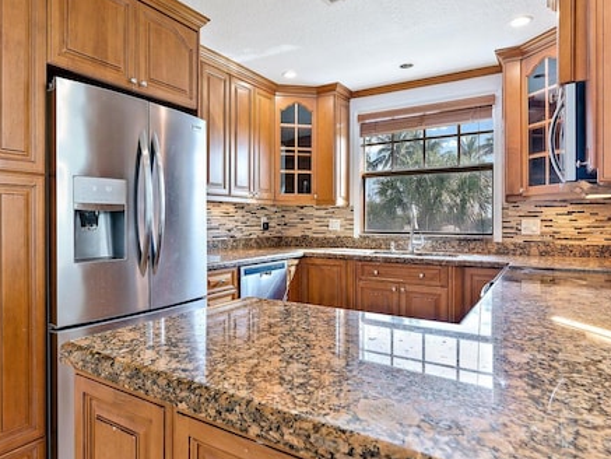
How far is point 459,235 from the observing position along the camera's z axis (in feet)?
13.1

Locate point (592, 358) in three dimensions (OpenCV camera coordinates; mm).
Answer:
(518, 235, 848)

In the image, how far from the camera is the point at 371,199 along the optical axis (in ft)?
14.5

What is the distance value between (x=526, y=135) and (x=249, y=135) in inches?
82.9

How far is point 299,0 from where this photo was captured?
246 centimetres

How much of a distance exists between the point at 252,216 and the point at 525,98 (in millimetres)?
2491

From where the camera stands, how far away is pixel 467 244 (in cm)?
391

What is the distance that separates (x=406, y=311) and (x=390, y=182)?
138 centimetres

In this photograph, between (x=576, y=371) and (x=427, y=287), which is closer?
(x=576, y=371)

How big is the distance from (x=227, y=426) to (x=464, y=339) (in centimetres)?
54

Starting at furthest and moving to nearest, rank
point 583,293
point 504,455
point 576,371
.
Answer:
point 583,293 → point 576,371 → point 504,455

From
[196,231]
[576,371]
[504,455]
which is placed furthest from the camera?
[196,231]

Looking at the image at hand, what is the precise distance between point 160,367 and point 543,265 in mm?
2695

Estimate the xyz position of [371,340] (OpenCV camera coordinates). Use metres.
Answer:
(0.13, 0.23, 0.91)

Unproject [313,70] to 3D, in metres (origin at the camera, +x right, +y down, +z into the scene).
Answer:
(0.06, -1.34, 3.67)

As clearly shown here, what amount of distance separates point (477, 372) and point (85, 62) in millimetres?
2046

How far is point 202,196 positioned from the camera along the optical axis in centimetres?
254

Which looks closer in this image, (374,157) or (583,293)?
(583,293)

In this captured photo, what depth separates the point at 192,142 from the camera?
8.02 feet

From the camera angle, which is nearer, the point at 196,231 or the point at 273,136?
the point at 196,231

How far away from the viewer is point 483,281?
10.4 feet

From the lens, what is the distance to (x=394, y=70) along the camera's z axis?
3729 mm

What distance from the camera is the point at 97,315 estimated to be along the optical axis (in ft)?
6.31
